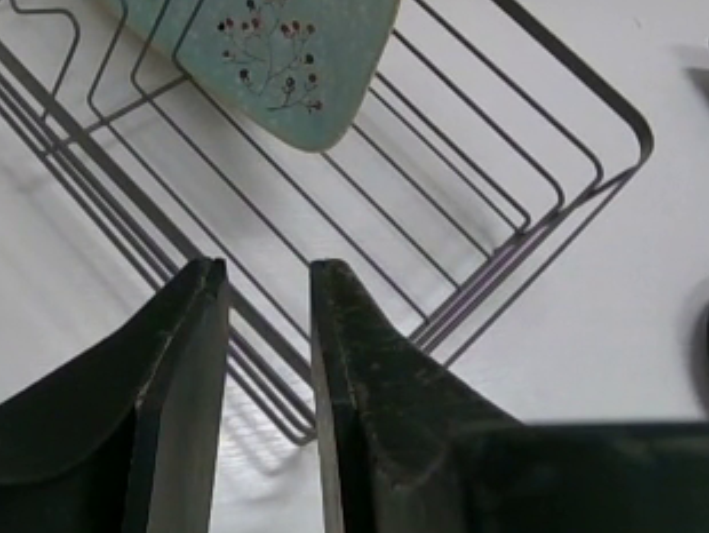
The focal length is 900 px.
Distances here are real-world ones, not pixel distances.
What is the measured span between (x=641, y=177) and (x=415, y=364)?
1.818ft

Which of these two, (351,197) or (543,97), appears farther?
(543,97)

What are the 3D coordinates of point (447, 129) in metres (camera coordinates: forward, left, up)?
(0.569, -0.058, 0.088)

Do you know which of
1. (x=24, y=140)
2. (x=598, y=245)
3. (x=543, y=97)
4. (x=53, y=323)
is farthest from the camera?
(x=543, y=97)

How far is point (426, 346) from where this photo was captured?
472mm

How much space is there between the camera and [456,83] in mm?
593

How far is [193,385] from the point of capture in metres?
0.111

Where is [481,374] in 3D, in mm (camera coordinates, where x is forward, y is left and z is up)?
(492, -67, -56)

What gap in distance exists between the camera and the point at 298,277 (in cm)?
47.6

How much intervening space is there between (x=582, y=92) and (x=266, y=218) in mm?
274

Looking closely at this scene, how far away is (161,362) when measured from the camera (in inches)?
3.80

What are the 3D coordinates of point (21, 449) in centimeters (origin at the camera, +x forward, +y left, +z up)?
(7.1, 2.6, -1.4)

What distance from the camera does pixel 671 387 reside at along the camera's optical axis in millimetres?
534

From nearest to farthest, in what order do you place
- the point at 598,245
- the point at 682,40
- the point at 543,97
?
the point at 598,245 → the point at 543,97 → the point at 682,40

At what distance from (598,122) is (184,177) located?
30.4 centimetres

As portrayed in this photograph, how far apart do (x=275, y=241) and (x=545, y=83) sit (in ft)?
0.832

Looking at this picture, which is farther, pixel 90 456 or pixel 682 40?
pixel 682 40

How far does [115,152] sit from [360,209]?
14.1cm

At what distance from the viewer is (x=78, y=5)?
20.17 inches

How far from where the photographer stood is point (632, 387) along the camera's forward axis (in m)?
0.525

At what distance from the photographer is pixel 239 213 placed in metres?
0.483

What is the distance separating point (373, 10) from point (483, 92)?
20.7cm

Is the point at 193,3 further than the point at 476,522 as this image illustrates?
Yes
